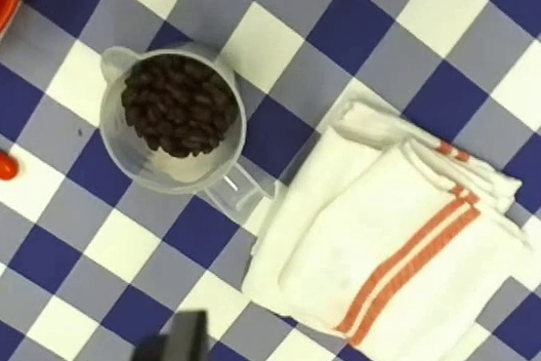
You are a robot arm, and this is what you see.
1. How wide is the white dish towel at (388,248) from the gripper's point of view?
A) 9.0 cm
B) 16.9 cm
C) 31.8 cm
B
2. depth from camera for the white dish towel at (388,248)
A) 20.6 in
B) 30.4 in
A
